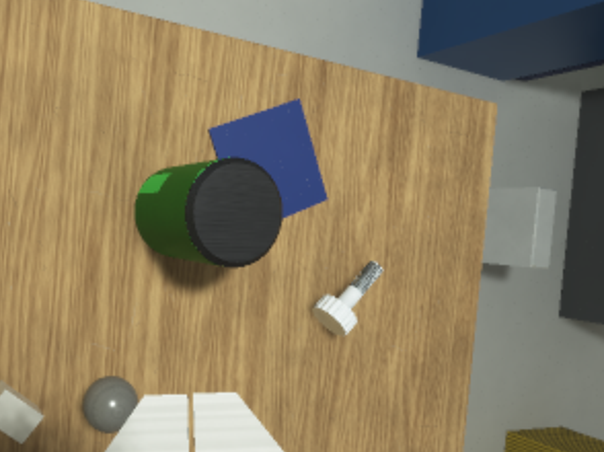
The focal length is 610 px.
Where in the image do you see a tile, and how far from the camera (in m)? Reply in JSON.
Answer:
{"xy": [276, 151], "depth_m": 0.545}

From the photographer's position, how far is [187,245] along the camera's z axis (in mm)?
400

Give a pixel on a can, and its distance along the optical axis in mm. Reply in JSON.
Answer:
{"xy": [210, 212], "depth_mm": 392}

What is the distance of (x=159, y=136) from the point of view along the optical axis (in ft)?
1.59

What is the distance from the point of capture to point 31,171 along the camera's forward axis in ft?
1.40

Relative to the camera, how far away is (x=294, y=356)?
566 mm

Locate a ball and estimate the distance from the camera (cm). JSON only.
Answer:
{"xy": [109, 403], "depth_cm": 42.5}

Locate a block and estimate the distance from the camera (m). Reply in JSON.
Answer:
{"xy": [11, 411], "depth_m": 0.398}

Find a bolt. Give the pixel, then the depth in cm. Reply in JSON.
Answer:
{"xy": [340, 309], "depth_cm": 54.9}
